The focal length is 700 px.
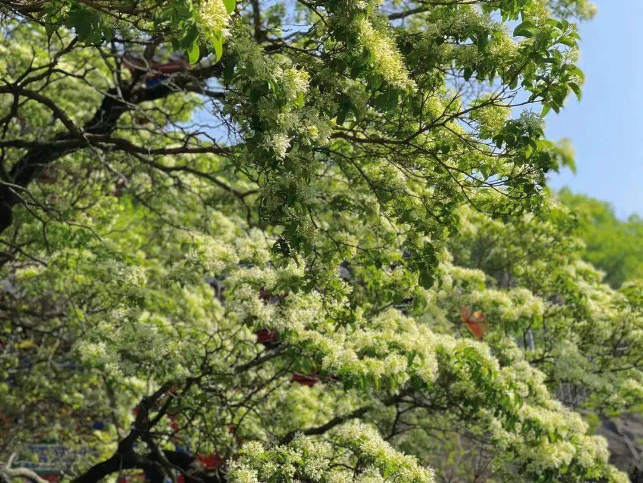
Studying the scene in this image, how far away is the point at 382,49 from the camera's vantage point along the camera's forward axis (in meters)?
3.86

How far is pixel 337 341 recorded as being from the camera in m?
6.13

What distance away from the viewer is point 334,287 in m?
5.16

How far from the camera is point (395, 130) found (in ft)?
16.4

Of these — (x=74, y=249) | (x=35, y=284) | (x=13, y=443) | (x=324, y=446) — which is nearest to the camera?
(x=324, y=446)

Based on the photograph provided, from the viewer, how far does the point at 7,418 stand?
1300cm

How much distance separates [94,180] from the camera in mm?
10680

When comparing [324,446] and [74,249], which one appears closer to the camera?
[324,446]

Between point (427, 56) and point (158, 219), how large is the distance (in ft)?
23.8

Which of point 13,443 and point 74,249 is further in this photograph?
point 13,443

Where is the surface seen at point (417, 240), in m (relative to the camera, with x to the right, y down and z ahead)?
(0.73, -0.01, 5.32)

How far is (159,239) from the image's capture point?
11219 millimetres

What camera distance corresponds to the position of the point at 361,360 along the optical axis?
19.5ft

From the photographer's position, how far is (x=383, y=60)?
3824 millimetres

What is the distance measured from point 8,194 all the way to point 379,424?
4.93 metres

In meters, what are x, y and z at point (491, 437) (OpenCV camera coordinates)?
(1.73, 2.00, 7.15)

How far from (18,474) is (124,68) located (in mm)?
5765

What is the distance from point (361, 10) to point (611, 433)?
19.1 meters

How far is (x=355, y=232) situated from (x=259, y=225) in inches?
88.8

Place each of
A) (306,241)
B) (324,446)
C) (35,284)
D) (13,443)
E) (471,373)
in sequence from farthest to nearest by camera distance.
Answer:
(13,443)
(35,284)
(471,373)
(324,446)
(306,241)

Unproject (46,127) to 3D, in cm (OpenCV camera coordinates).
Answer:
(-419, -173, 1069)

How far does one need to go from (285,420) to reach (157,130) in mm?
3900

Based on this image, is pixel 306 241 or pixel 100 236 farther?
pixel 100 236
